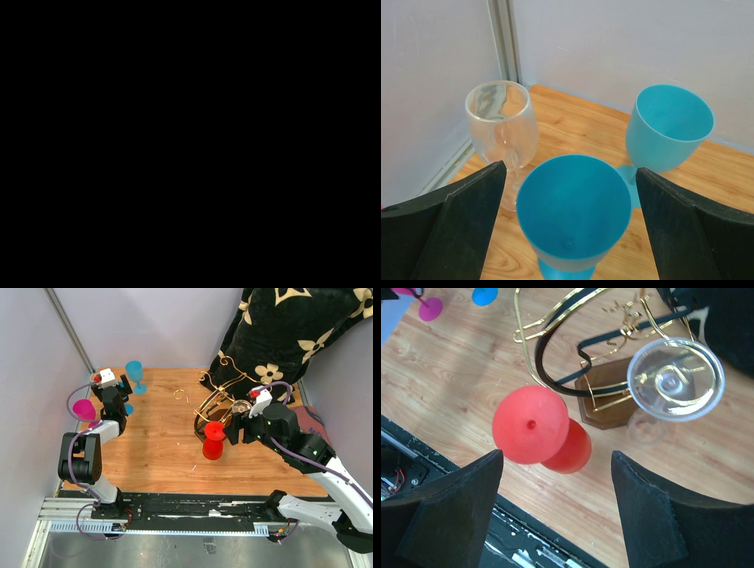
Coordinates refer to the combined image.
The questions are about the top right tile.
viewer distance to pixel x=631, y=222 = 12.8 inches.
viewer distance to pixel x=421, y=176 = 14.7 inches.
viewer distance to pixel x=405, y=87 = 11.7 inches.
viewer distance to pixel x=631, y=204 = 6.5 inches.
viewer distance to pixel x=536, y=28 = 16.5 inches.
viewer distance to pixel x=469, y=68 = 15.4 inches.
